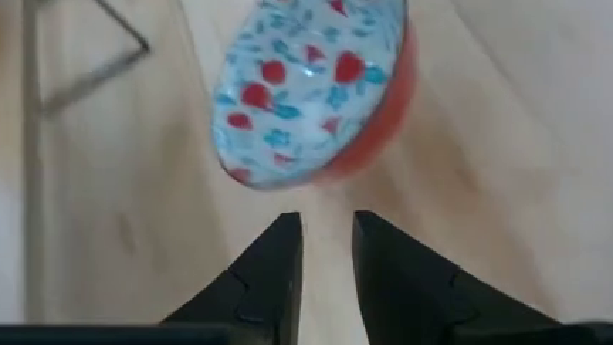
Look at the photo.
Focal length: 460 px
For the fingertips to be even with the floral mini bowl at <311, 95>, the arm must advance 15.0 cm.
